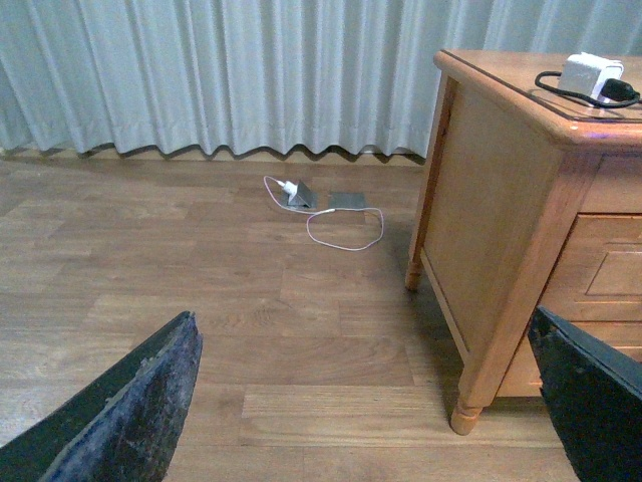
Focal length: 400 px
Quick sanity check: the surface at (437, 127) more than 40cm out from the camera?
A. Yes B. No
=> A. Yes
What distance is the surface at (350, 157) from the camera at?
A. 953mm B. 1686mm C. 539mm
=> B. 1686mm
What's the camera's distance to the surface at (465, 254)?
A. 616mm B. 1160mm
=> A. 616mm
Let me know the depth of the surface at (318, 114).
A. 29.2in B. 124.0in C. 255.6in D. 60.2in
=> D. 60.2in
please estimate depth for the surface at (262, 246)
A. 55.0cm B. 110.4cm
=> B. 110.4cm
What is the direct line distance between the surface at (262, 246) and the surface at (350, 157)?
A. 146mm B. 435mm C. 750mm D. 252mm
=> C. 750mm
